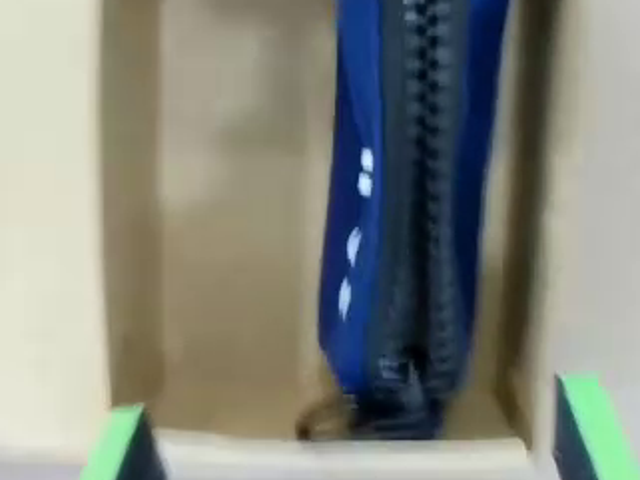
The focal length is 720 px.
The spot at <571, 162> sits 27.6 centimeters from the camera.
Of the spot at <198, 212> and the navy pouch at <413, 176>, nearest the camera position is the navy pouch at <413, 176>.
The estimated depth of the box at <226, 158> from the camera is 35.3 centimeters.
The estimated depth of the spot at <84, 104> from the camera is 26.4 centimeters.
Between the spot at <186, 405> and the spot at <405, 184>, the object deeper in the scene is the spot at <186, 405>.
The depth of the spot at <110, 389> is 29.1 centimeters.
